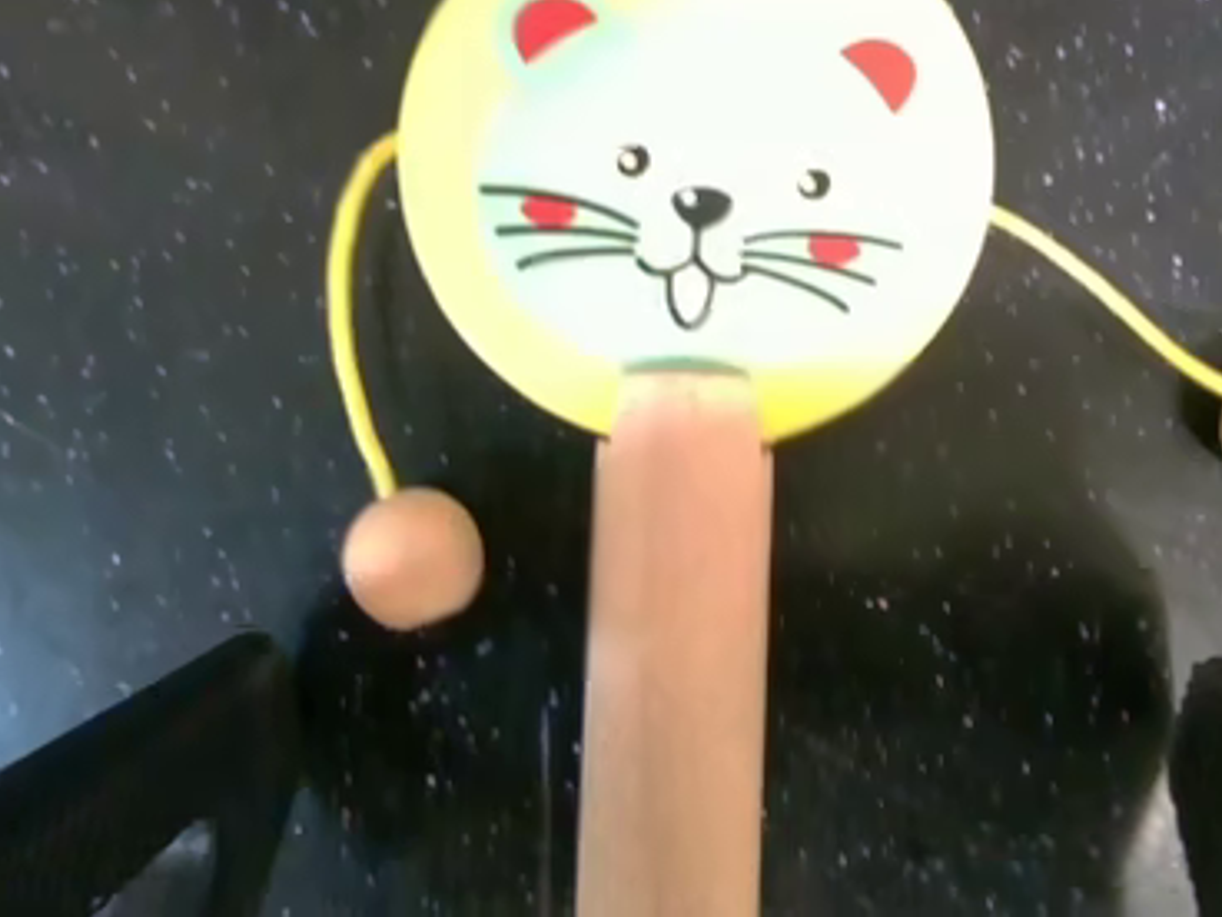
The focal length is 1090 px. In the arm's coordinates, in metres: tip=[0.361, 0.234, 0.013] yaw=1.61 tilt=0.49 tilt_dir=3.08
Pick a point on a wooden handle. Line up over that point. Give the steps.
Wooden handle: pixel (682, 656)
Going straight down, the gripper lands at: (741, 666)
Offset right in the image ≈ -0.006 m
Offset up in the image ≈ 0.005 m
Image right, in the arm's axes = (cos(yaw), sin(yaw)) = (cos(1.61), sin(1.61)) = (-0.039, 0.999)
Image up, in the arm's axes = (-sin(yaw), cos(yaw)) = (-0.999, -0.039)
Move = offset right × image right + offset up × image up = -0.006 × (-0.039, 0.999) + 0.005 × (-0.999, -0.039) = (-0.005, -0.006) m
New position = tip + move = (0.361, 0.234) + (-0.005, -0.006) = (0.356, 0.228) m
Length of the move = √((-0.005)² + (-0.006)²) = 0.008 m
Lined up before moving (within 0.02 m)? 0.008 < 0.02, so yes
